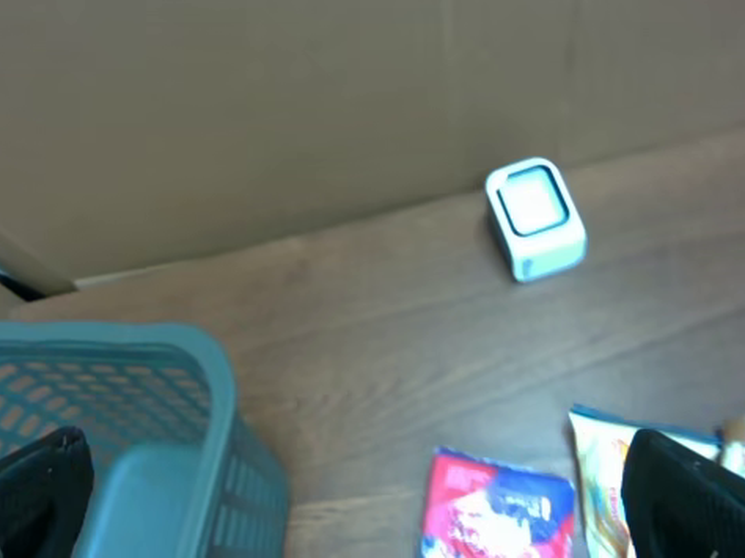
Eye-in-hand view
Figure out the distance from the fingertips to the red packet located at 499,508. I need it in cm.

43.9

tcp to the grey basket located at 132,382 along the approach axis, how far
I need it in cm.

29.4

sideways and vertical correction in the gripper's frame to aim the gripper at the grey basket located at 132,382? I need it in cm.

left by 19.2, down by 21.2

